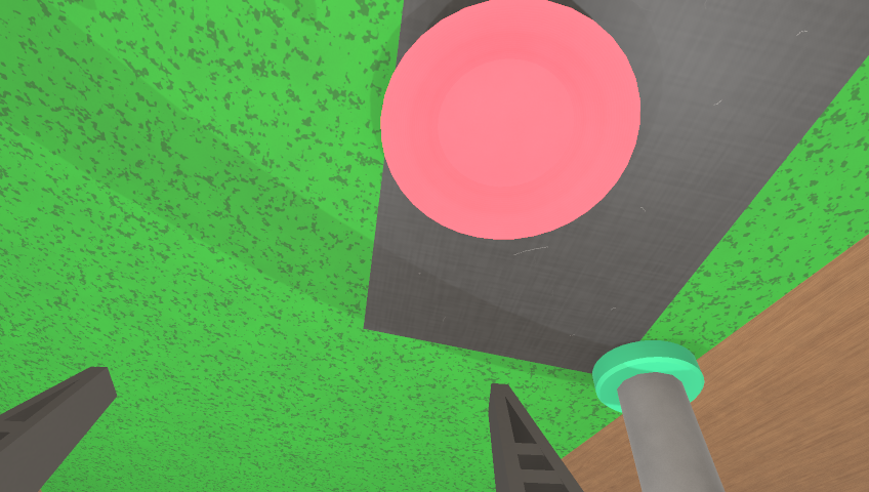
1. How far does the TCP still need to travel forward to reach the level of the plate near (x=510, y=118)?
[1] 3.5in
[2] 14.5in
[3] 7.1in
[3]
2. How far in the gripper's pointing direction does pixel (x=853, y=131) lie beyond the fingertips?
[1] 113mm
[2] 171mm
[2]
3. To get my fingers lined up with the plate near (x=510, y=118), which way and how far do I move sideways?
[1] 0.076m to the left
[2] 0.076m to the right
[2]
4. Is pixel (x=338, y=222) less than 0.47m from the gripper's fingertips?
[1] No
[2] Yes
[2]
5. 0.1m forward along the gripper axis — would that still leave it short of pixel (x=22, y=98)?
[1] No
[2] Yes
[2]
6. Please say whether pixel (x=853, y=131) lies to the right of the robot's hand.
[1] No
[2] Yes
[2]
